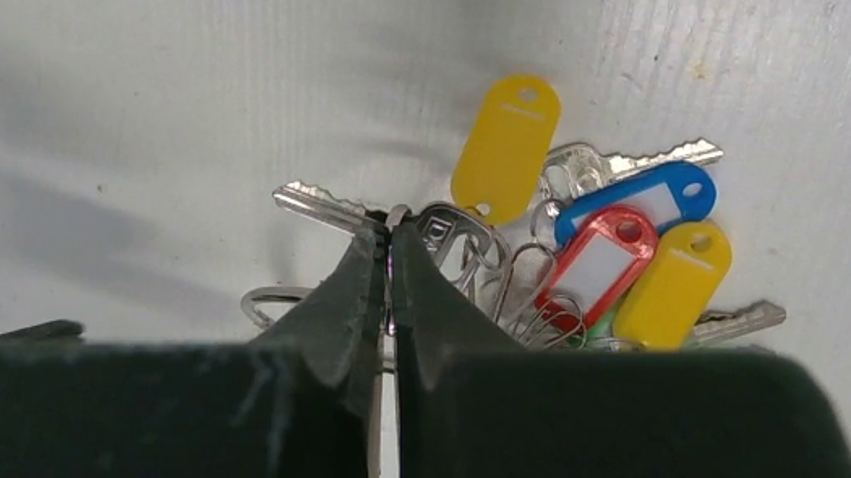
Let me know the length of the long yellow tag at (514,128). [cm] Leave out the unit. 4.3
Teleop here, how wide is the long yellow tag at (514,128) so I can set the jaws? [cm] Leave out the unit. 2.1
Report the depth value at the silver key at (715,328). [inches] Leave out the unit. 7.9
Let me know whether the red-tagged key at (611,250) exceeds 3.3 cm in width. Nope.
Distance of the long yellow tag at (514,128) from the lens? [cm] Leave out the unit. 17.7
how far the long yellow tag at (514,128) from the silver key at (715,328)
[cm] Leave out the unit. 9.6
